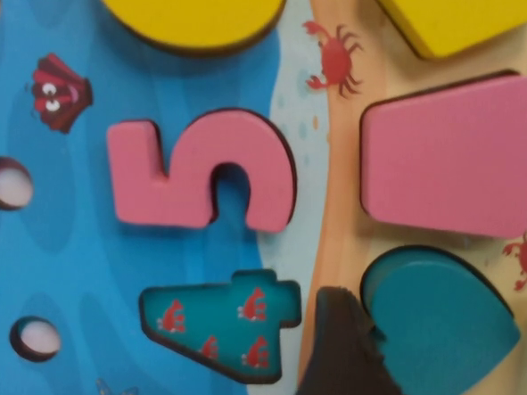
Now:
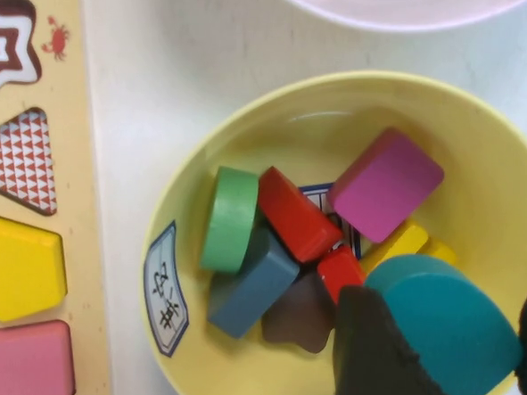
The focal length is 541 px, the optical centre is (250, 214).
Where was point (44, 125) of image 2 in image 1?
out of view
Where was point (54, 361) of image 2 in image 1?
[521, 137]
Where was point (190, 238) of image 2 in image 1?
out of view
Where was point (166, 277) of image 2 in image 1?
out of view
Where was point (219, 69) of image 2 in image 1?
out of view
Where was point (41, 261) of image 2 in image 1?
out of view
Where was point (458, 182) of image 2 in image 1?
out of view
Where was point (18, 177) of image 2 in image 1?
out of view
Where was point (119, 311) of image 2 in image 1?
out of view
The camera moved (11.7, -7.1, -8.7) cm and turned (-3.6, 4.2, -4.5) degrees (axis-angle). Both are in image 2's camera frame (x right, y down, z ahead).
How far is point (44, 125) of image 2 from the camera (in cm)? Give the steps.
Match in image 1: out of view, so can't triangulate
Estimated depth ≈ 18.1 cm
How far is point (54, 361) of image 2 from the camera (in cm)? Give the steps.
Match in image 1: (521, 137)
Lens distortion: small
Without the rotation = (521, 137) rotated by (3.6, -4.2, 4.5) degrees = (482, 125)
Shift in x = 482 − 54 = 428 px
Pixels from centre = 482 − 250 = 232 px
Depth = (focal length × move right − pixels from centre × move ahead) ÷ shift = (541 × 11.7 − 232 × (-8.7)) ÷ 428 = (6329.7 − (-2018.4)) ÷ 428 = 8348.1 ÷ 428 = 19.5 cm
